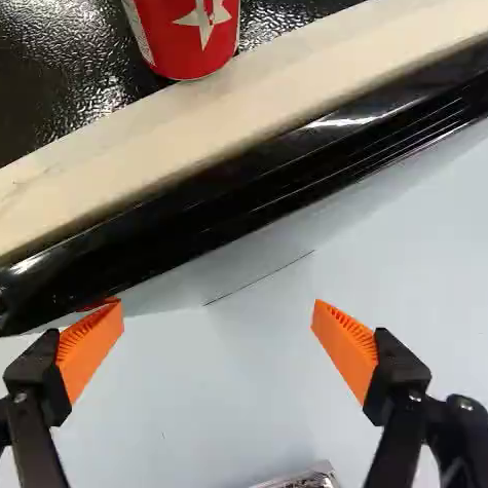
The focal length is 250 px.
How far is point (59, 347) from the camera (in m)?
0.127
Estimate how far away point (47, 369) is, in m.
0.112
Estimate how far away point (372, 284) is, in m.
0.873
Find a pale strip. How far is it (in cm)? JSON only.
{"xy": [190, 125], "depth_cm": 13.5}
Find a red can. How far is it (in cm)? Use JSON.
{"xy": [185, 33], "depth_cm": 12.1}
